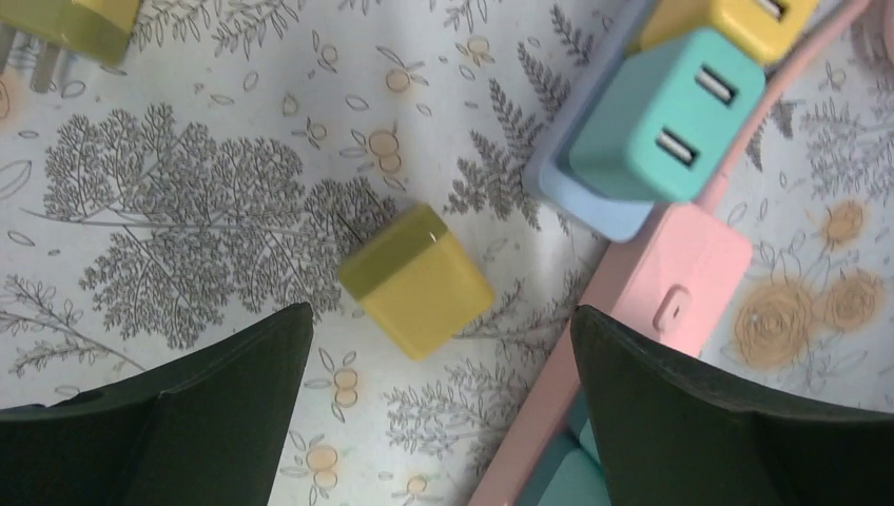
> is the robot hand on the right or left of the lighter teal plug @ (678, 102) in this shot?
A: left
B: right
A: left
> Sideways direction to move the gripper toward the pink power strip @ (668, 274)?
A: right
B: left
A: right
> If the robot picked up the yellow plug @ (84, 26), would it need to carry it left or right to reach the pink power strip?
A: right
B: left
A: right
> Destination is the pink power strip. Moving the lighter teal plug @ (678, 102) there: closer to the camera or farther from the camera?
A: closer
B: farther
B: farther
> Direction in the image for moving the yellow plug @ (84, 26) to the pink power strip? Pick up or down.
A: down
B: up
A: down
